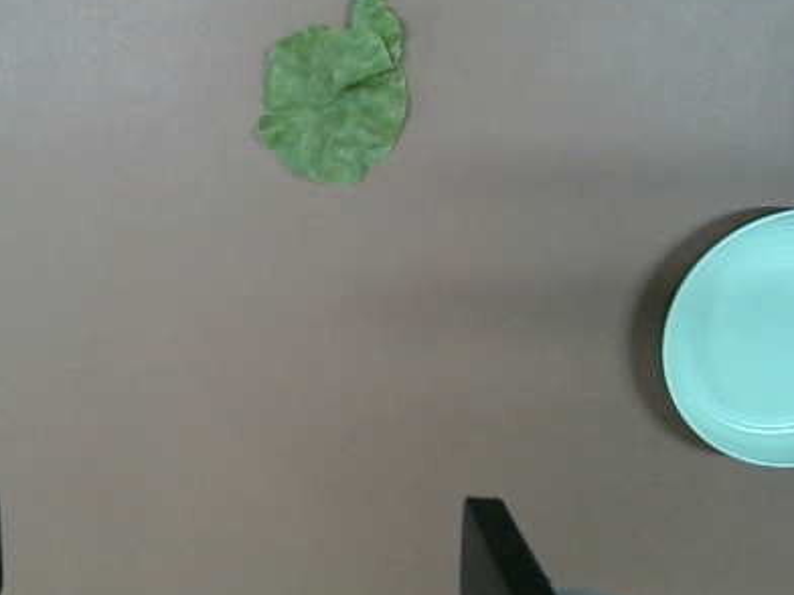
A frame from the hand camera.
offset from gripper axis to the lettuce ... right 2 inches, up 5 inches
